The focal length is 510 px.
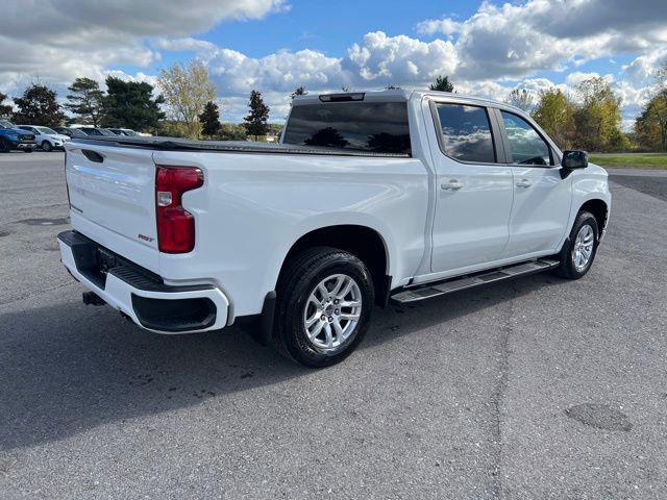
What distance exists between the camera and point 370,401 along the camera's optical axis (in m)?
3.21

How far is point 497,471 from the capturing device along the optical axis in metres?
2.57

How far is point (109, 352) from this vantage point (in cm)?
376

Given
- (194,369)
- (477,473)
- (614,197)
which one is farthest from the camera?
(614,197)

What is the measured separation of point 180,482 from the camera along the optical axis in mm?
2436

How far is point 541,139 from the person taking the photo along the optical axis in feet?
16.8

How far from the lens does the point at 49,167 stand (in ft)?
65.4

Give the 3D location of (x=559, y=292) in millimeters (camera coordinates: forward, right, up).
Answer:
(5520, 2438, -456)

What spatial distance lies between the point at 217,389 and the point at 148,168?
1.48 meters

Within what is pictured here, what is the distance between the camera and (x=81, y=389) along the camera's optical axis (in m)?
3.25

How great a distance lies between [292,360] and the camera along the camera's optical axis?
138 inches

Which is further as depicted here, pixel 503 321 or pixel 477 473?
pixel 503 321

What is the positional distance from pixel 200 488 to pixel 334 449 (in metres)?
0.71

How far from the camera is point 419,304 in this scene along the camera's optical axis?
16.3 feet

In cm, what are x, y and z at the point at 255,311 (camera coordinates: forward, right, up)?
(312, -47, -38)

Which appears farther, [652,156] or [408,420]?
[652,156]

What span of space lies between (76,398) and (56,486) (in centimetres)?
83

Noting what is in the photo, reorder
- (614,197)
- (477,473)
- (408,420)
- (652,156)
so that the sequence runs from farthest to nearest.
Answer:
(652,156) → (614,197) → (408,420) → (477,473)

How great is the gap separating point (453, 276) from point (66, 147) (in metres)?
3.30

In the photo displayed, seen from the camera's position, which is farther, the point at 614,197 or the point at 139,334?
the point at 614,197

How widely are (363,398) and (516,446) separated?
940 mm

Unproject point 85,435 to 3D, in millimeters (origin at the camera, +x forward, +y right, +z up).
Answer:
(2773, -1344, -1010)

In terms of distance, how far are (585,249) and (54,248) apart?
665 cm
